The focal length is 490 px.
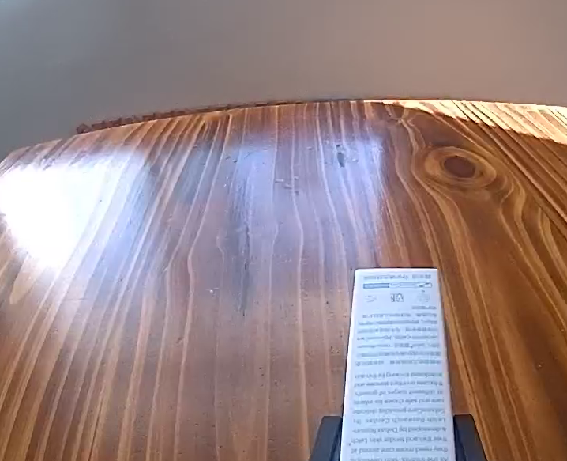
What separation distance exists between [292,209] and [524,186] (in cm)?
19.6

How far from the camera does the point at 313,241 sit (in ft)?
1.078

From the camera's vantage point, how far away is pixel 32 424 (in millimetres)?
222

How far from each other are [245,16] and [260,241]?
84.0 cm

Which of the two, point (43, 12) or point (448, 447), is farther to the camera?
point (43, 12)

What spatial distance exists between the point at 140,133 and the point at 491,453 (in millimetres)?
504

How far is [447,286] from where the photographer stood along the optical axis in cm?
27.6

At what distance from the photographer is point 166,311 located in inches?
11.19

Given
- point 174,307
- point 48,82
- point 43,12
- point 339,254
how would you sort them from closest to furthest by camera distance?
1. point 174,307
2. point 339,254
3. point 43,12
4. point 48,82

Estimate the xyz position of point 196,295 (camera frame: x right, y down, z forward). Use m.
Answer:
(-0.054, 0.038, 0.294)

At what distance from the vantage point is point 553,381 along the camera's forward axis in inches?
8.10

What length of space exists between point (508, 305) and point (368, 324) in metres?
0.174

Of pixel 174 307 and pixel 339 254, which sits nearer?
pixel 174 307

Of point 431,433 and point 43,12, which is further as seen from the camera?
point 43,12

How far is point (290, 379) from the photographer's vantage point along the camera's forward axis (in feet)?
0.758

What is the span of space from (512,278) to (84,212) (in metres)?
0.348

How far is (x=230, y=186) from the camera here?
1.347ft

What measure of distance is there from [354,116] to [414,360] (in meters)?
0.449

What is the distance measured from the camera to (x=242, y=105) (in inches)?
44.01

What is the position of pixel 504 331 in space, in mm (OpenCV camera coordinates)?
(119, 54, 240)

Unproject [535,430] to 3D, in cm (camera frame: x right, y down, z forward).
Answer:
(11.2, 9.0, 18.5)

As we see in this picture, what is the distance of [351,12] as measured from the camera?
1000 mm

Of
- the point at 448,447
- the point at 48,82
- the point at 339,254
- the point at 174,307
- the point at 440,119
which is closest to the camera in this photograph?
the point at 448,447
